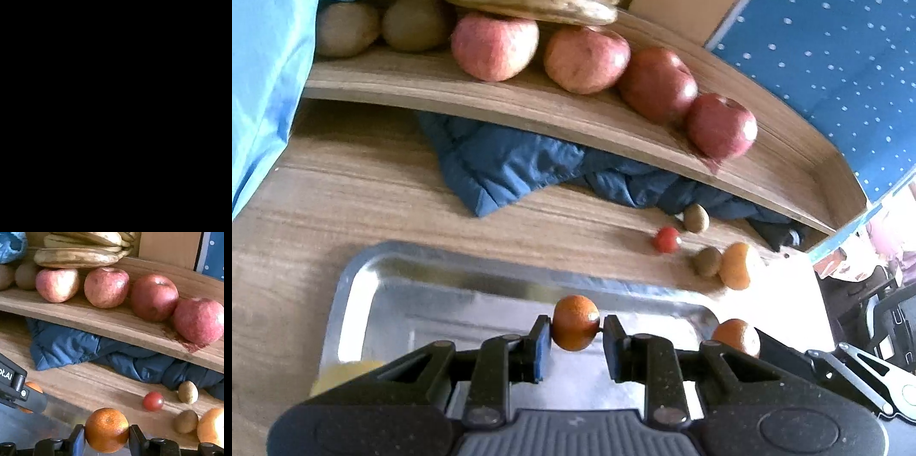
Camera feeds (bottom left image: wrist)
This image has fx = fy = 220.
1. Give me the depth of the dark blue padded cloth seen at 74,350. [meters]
I'd say 0.309 m.
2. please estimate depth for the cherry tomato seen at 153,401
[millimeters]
Estimated at 257 mm.
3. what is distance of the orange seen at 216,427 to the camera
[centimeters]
About 20.7 cm from the camera.
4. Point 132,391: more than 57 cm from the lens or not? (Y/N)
N
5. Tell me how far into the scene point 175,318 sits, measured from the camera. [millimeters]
I'd say 273 mm.
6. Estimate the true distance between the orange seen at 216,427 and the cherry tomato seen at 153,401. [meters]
The distance is about 0.082 m.
